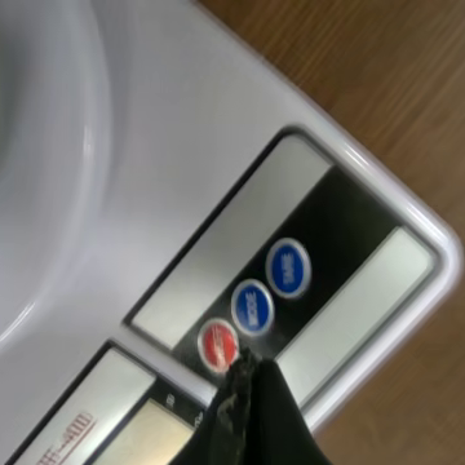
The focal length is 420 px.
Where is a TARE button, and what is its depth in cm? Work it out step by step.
Position in the image: (252, 302)
Edge pixels: (253, 279), (253, 335)
Size in pixels = 335 - 279 = 56 px
True size ≈ 1.6 cm
Distance from the camera = focal length × true size / size in pixels = 420 × 1.6 / 56 = 12.0 cm
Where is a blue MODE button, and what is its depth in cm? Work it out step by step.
Position in the image: (289, 264)
Edge pixels: (288, 238), (288, 297)
Size in pixels = 297 - 238 = 59 px
True size ≈ 1.6 cm
Distance from the camera = focal length × true size / size in pixels = 420 × 1.6 / 59 = 11.4 cm
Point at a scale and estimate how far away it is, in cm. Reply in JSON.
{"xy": [189, 230], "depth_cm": 10.7}
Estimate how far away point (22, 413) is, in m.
0.116
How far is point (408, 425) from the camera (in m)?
0.133
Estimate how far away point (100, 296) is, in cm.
11.0
